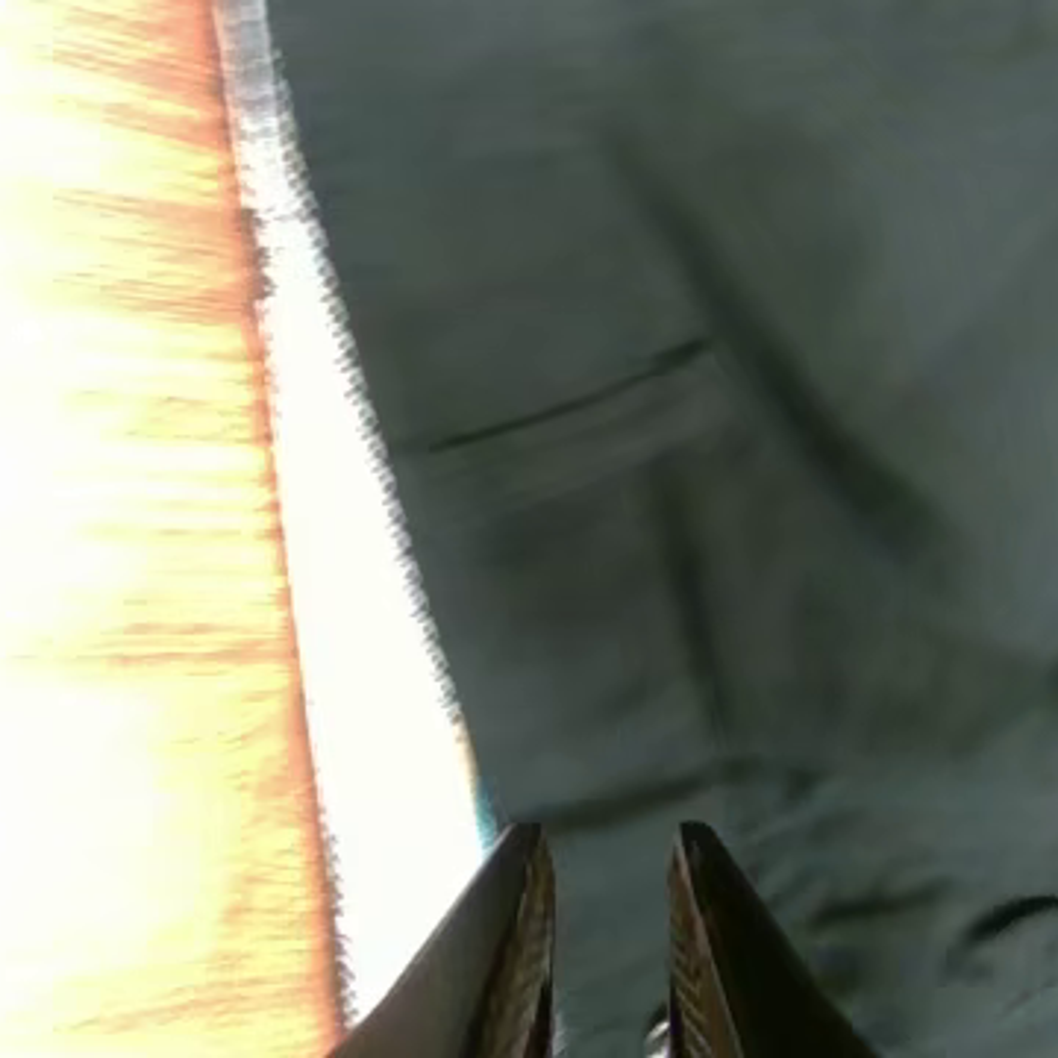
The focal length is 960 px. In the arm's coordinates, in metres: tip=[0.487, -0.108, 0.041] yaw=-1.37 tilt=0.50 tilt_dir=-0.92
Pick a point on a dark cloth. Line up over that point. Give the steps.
Dark cloth: pixel (1003, 442)
Spot straight below the gripper: (472, 698)
Offset right in the picture: about 0.100 m
Offset up in the picture: about 0.031 m
Picture right, in the arm's axes = (cos(yaw), sin(yaw)) = (cos(-1.37), sin(-1.37)) = (0.199, -0.980)
Picture up, in the arm's axes = (-sin(yaw), cos(yaw)) = (0.980, 0.199)
Move = offset right * picture right + offset up * picture up = 0.100 * (0.199, -0.980) + 0.031 * (0.980, 0.199) = (0.050, -0.092) m
Goal = tip + move = (0.487, -0.108) + (0.050, -0.092) = (0.537, -0.200) m
Distance to move = sqrt(0.050^2 + (-0.092)^2) = 0.105 m
Lined up already (within 0.02 m)? 0.105 >= 0.02, so no
